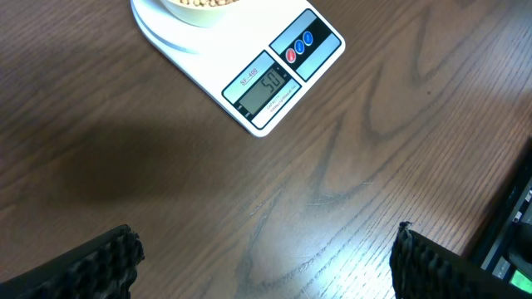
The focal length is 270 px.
[request] You're trying to reach the pale yellow bowl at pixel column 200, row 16. Move left or right?
[reply] left
[request] The gripper tips — how far from the scale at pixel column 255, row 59?
[reply] 22.4 cm
[request] Gripper-frame vertical error to the pale yellow bowl?
[reply] 7.4 cm up
[request] The pale yellow bowl — how far ahead of the fingertips along the approach axis?
[reply] 19.2 cm
